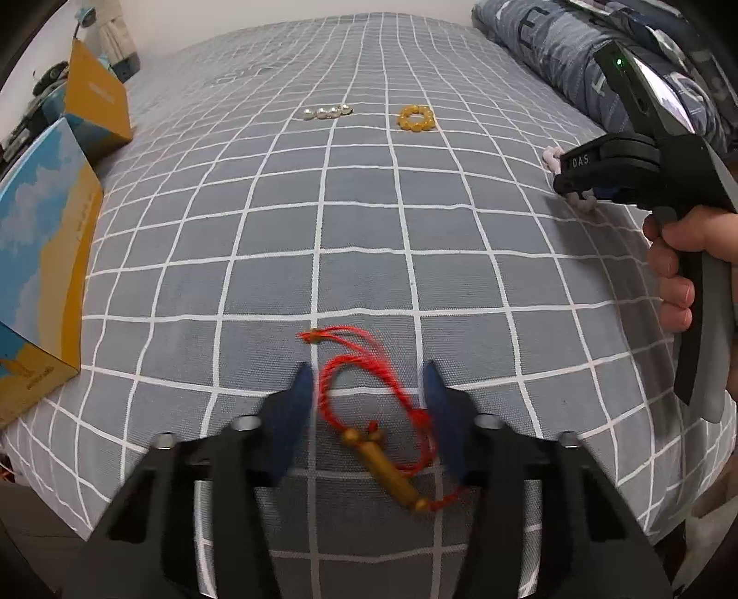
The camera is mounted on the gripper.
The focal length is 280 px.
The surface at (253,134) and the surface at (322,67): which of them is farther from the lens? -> The surface at (322,67)
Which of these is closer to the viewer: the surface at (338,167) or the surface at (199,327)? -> The surface at (199,327)
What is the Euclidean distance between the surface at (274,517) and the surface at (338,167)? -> About 8.2 inches
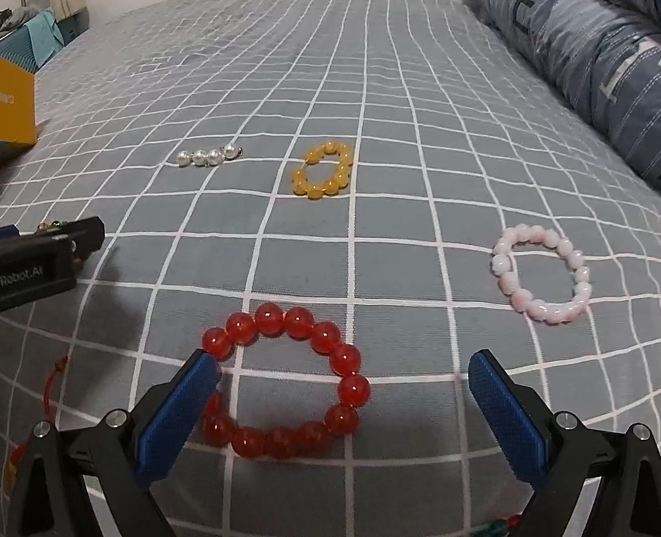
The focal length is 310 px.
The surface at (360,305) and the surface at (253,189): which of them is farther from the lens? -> The surface at (253,189)
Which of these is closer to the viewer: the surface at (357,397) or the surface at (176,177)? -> The surface at (357,397)
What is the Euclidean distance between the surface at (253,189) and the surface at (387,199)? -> About 3.4 inches
